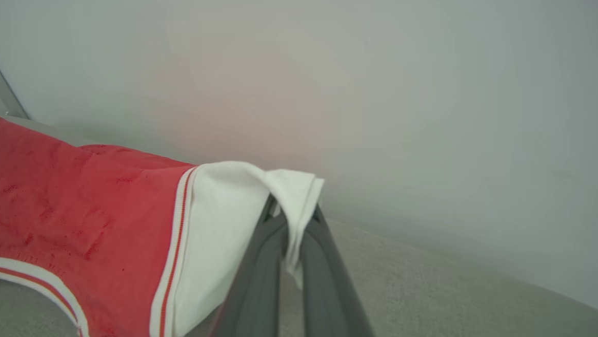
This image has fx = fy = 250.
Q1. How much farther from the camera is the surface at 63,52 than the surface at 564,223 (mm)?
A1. Roughly 61 millimetres.

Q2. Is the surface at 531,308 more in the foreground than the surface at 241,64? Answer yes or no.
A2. Yes.

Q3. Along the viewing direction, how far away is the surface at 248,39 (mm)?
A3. Roughly 339 millimetres.

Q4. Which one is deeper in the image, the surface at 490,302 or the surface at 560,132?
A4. The surface at 560,132.

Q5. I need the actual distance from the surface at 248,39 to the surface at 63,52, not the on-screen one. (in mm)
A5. Roughly 388 millimetres.

